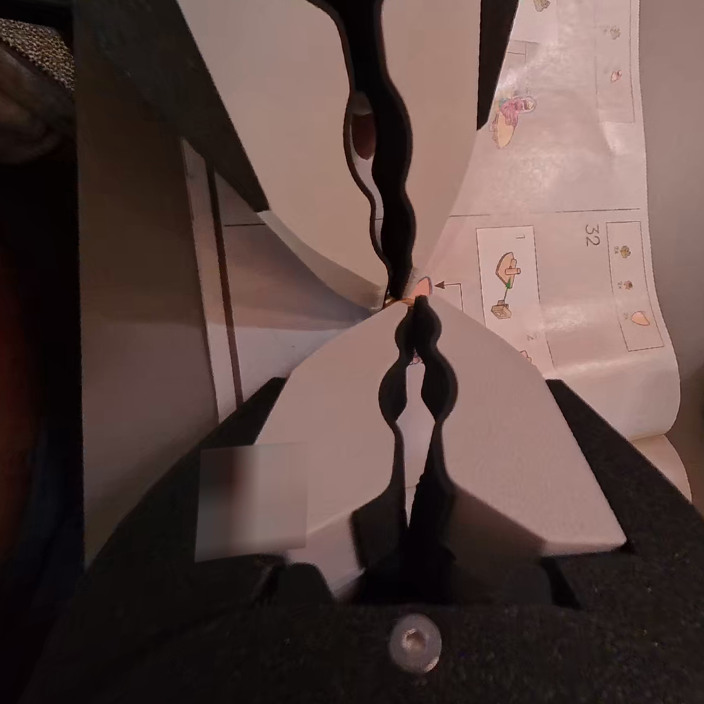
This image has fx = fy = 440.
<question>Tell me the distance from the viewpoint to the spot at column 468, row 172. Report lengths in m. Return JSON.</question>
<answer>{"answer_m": 0.158}</answer>
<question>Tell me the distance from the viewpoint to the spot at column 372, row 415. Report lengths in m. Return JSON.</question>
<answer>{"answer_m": 0.086}</answer>
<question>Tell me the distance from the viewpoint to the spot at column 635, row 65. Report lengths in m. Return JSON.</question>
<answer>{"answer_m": 0.163}</answer>
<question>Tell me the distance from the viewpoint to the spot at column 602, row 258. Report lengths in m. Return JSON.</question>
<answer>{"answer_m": 0.166}</answer>
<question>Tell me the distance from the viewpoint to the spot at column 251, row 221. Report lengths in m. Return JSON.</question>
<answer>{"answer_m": 0.151}</answer>
